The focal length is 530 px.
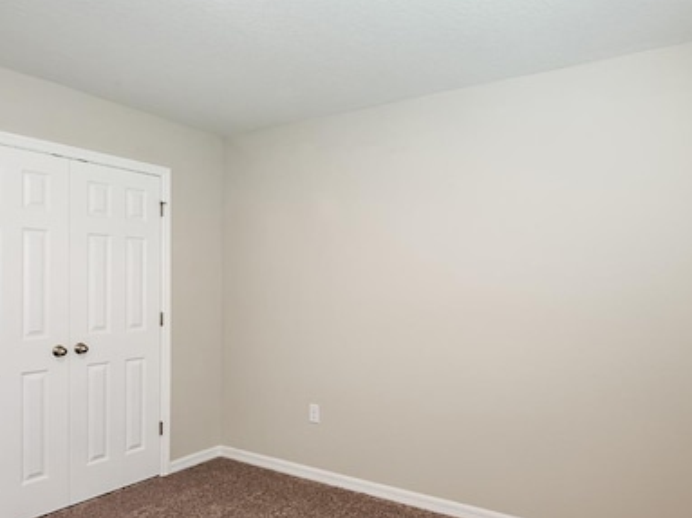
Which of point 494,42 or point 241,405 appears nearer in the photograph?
point 494,42

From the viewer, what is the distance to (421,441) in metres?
3.12

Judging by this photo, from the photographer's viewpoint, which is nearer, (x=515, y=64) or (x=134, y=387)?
(x=515, y=64)

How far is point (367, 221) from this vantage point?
343 cm

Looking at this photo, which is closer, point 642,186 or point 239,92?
point 642,186

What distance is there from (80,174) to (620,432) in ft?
11.0

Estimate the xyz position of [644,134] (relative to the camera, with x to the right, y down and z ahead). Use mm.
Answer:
(1426, -589, 2535)

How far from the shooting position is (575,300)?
2.65 metres

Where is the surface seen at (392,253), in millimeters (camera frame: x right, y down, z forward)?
(296, -25, 3302)

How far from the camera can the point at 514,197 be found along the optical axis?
9.43ft

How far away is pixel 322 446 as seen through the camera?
3542 mm

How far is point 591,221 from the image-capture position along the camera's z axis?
2.64 metres

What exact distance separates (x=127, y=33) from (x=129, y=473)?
265 centimetres

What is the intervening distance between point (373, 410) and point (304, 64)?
6.84ft

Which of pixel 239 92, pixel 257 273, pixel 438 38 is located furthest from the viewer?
pixel 257 273

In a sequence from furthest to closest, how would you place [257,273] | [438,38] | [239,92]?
[257,273]
[239,92]
[438,38]

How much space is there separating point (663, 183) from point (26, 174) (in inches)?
131

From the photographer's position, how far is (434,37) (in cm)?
249

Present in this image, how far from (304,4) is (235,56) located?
64 centimetres

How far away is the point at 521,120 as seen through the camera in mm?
2889

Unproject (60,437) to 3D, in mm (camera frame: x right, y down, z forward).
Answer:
(-1688, 1066, 3104)

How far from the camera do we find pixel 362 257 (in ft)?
11.3

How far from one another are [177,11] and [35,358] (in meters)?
2.05
